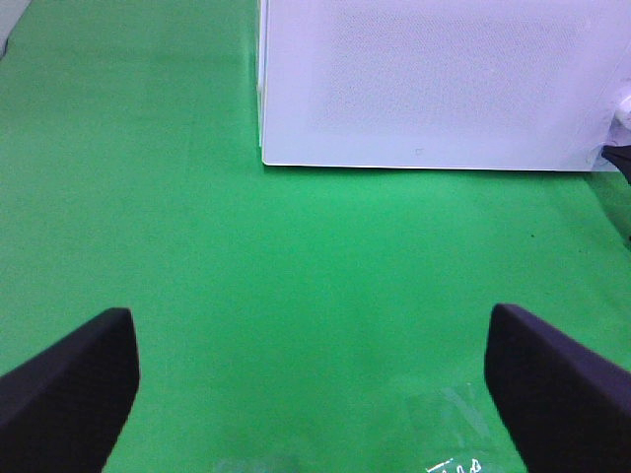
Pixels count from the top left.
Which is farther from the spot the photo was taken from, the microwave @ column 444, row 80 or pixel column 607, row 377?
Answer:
microwave @ column 444, row 80
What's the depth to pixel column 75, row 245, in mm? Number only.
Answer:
454
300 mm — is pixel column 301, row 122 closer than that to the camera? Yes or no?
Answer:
No
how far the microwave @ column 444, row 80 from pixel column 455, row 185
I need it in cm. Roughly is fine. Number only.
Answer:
13
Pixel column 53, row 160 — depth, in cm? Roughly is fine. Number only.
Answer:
53
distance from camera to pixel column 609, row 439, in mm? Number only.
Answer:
76
